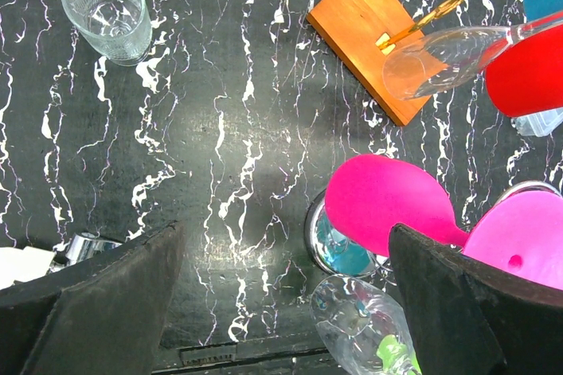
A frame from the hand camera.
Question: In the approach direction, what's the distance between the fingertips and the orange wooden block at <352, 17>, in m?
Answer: 0.403 meters

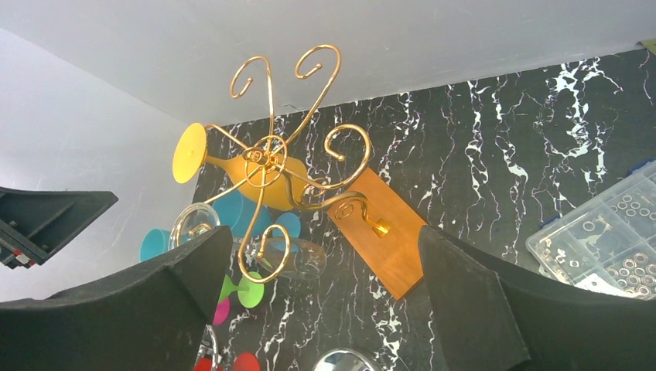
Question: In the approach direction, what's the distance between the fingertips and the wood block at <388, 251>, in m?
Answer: 0.196 meters

